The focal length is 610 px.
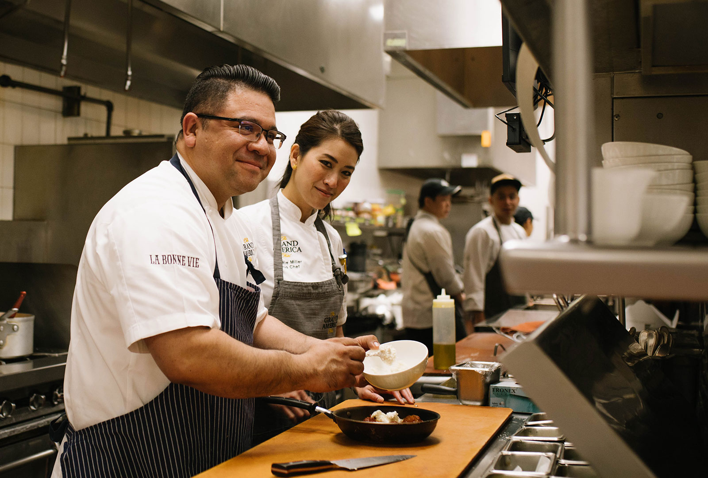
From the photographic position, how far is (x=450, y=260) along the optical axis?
14.6 ft

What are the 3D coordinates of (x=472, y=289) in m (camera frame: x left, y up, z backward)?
(-0.90, -0.38, -4.59)

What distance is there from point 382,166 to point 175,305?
19.2ft

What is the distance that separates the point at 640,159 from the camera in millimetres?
900

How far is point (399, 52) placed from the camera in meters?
2.52

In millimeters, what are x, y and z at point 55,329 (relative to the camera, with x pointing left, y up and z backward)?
(1279, -385, -2607)

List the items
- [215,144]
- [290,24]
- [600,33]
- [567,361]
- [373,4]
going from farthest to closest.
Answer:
[373,4]
[290,24]
[215,144]
[600,33]
[567,361]

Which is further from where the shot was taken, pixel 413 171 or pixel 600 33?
pixel 413 171

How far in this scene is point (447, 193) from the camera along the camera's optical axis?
15.3 ft

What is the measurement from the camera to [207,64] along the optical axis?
9.39 feet

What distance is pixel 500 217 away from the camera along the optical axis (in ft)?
16.5

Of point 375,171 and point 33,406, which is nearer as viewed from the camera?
point 33,406

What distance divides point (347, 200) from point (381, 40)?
112 inches

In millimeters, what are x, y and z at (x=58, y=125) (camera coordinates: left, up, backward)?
(1457, 558, -3006)

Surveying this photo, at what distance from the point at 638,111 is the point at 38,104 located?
262 cm

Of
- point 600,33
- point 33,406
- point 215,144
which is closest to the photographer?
point 600,33

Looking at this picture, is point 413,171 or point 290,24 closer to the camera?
point 290,24

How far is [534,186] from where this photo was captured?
10008 millimetres

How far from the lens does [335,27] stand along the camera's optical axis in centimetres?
294

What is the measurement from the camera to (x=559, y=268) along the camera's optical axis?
0.66 meters

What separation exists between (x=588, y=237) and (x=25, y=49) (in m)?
2.56

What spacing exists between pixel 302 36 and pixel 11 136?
1.41 meters

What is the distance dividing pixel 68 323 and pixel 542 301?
351 cm
